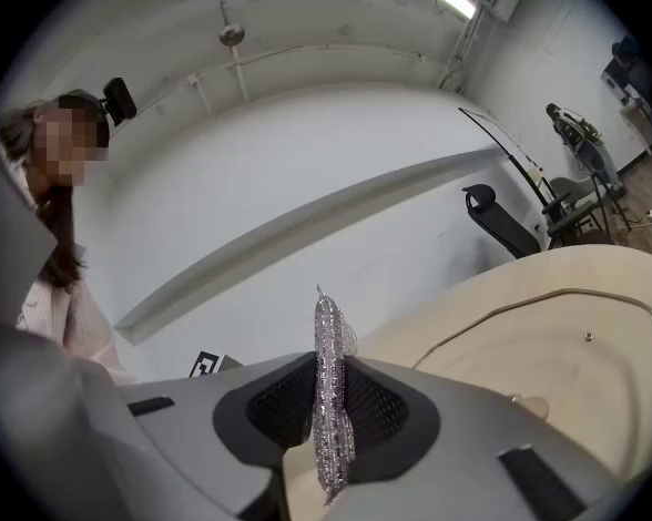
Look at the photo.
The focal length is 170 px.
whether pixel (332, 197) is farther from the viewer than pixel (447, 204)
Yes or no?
No.
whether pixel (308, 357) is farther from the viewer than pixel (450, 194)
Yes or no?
No.
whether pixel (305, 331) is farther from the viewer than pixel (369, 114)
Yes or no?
No.
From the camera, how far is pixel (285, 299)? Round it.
34 inches.
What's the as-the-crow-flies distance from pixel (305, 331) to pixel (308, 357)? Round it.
31 inches.
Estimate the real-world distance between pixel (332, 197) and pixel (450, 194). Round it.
41 inches.
